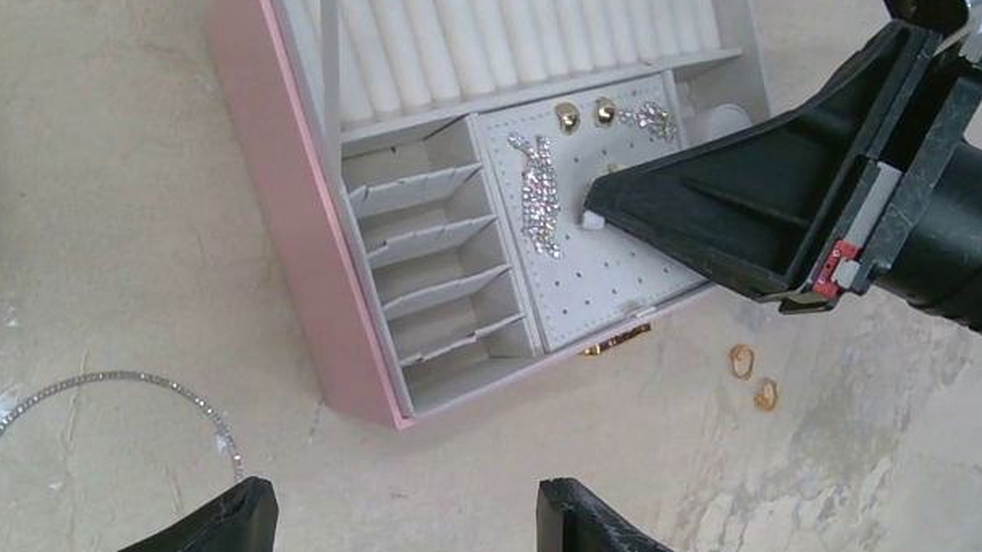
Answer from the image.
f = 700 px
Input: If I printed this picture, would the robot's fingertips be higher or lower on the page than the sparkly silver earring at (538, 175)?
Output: Lower
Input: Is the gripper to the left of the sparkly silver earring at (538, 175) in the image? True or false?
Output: True
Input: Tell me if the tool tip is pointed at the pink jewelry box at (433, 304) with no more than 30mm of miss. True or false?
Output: False
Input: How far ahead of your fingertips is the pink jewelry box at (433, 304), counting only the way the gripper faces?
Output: Roughly 119mm
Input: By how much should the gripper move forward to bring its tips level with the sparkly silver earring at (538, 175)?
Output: Roughly 162mm
